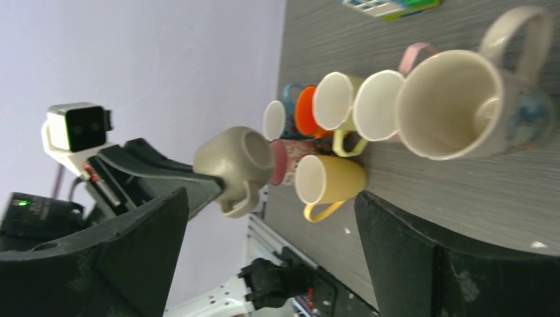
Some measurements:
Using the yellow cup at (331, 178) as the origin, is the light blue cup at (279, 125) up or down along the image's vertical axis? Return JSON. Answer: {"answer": "up"}
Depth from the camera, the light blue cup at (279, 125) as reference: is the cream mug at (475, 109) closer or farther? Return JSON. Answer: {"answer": "closer"}
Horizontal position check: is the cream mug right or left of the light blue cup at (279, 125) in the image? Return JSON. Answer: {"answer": "right"}
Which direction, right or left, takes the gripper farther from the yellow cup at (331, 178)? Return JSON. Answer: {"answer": "left"}
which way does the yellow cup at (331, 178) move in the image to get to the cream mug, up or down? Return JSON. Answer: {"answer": "up"}
